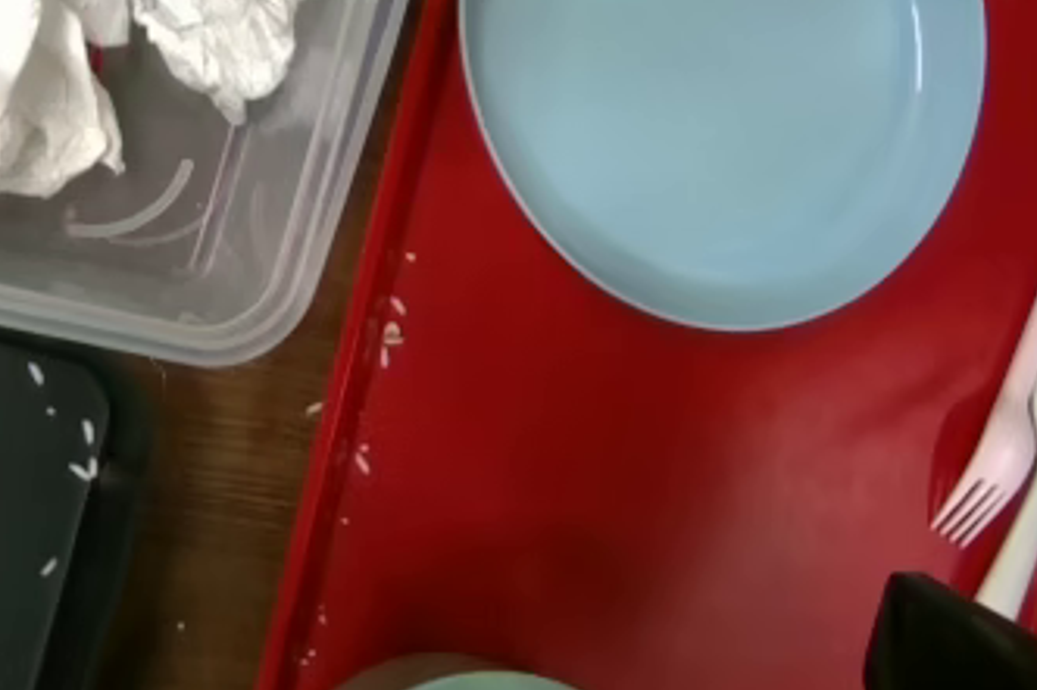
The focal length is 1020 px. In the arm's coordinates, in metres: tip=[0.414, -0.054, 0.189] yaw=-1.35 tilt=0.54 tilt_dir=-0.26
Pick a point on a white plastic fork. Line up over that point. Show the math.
White plastic fork: at (1004, 454)
Going straight down, the gripper lands at: (193, 398)
Offset right in the picture ≈ 0.278 m
Offset up in the picture ≈ -0.023 m
Picture right, in the arm's axes = (cos(yaw), sin(yaw)) = (cos(-1.35), sin(-1.35)) = (0.219, -0.976)
Picture up, in the arm's axes = (-sin(yaw), cos(yaw)) = (0.976, 0.219)
Move = offset right · picture right + offset up · picture up = 0.278 · (0.219, -0.976) + (-0.023) · (0.976, 0.219) = (0.038, -0.276) m
New position = tip + move = (0.414, -0.054) + (0.038, -0.276) = (0.452, -0.330) m
Distance to move = √(0.038² + (-0.276)²) = 0.279 m
Already lined up (within 0.02 m)? 0.279 ≥ 0.02, so no
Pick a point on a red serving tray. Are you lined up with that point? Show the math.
Red serving tray: at (623, 497)
Going straight down, the gripper lands at: (193, 398)
Offset right in the picture ≈ 0.135 m
Offset up in the picture ≈ -0.033 m
Picture right, in the arm's axes = (cos(yaw), sin(yaw)) = (cos(-1.35), sin(-1.35)) = (0.219, -0.976)
Picture up, in the arm's axes = (-sin(yaw), cos(yaw)) = (0.976, 0.219)
Move = offset right · picture right + offset up · picture up = 0.135 · (0.219, -0.976) + (-0.033) · (0.976, 0.219) = (-0.003, -0.139) m
New position = tip + move = (0.414, -0.054) + (-0.003, -0.139) = (0.411, -0.193) m
Distance to move = √((-0.003)² + (-0.139)²) = 0.139 m
Lined up (within 0.02 m)? 0.139 ≥ 0.02, so no
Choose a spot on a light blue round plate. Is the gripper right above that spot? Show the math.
Light blue round plate: at (729, 42)
Going straight down, the gripper lands at: (193, 398)
Offset right in the picture ≈ 0.169 m
Offset up in the picture ≈ 0.113 m
Picture right, in the arm's axes = (cos(yaw), sin(yaw)) = (cos(-1.35), sin(-1.35)) = (0.219, -0.976)
Picture up, in the arm's axes = (-sin(yaw), cos(yaw)) = (0.976, 0.219)
Move = offset right · picture right + offset up · picture up = 0.169 · (0.219, -0.976) + 0.113 · (0.976, 0.219) = (0.147, -0.140) m
New position = tip + move = (0.414, -0.054) + (0.147, -0.140) = (0.561, -0.194) m
Distance to move = √(0.147² + (-0.140)²) = 0.203 m
Lined up (within 0.02 m)? 0.203 ≥ 0.02, so no
